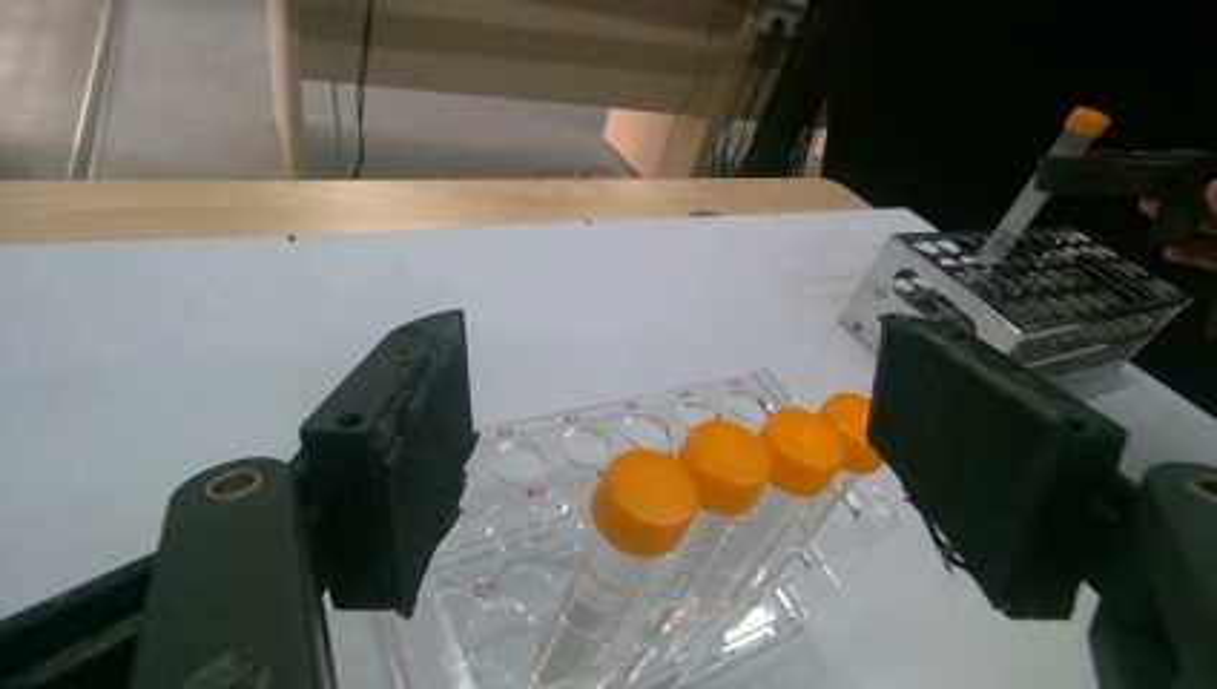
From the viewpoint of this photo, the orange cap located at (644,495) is 0.127m away.
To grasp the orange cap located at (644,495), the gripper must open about 0.019m.
